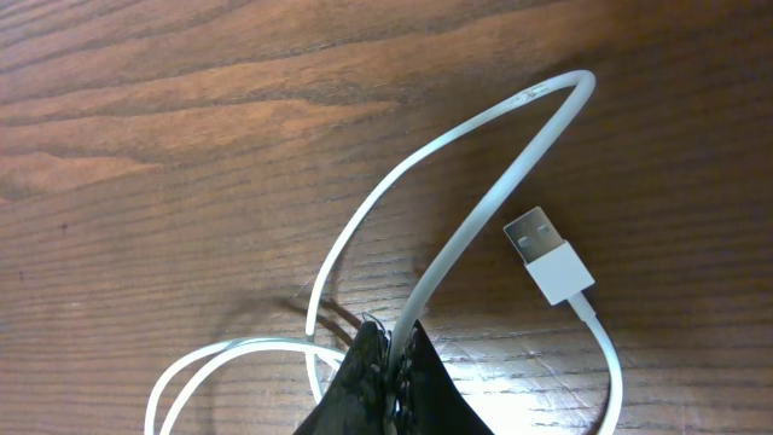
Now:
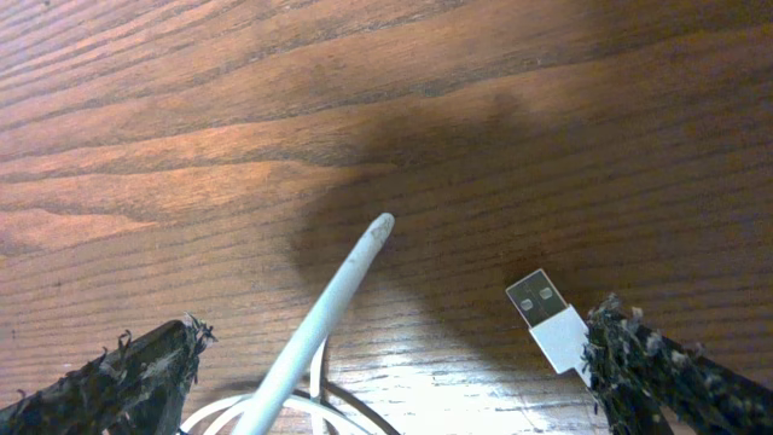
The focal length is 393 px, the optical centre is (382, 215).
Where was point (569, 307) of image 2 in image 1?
[565, 243]
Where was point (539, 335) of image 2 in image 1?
[534, 270]
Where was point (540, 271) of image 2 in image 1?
[537, 208]
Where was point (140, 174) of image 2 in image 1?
[143, 116]
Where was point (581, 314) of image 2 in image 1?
[577, 250]
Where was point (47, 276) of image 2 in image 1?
[52, 218]
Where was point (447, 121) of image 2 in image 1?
[451, 58]
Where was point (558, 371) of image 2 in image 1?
[552, 303]
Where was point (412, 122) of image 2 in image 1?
[416, 60]
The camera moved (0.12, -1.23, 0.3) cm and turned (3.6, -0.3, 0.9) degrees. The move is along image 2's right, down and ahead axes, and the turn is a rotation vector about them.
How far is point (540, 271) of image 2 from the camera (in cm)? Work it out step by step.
Match in image 1: (537, 208)
Lens distortion: small
Without the rotation = (537, 208) rotated by (-3.6, 0.3, -0.9) degrees = (540, 230)
Disparity in y = 230 - 271 = -41 px
Pixels from centre = 230 - 215 = 15 px
Depth = (focal length × move down - pixels from centre × move ahead) / disparity = (393 × (-1.23) - 15 × 0.3) / (-41) = (-483.39 - 4.5) / (-41) = -487.89 / (-41) = 11.9 cm
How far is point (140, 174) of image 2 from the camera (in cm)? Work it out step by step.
Match in image 1: (143, 116)
Lens distortion: small
Without the rotation = (143, 116) rotated by (-3.6, 0.3, -0.9) degrees = (148, 146)
Disparity in y = 146 - 174 = -28 px
Pixels from centre = 146 - 215 = -69 px
Depth = (focal length × move down - pixels from centre × move ahead) / disparity = (393 × (-1.23) - (-69) × 0.3) / (-28) = (-483.39 - (-20.7)) / (-28) = -462.69 / (-28) = 16.5 cm
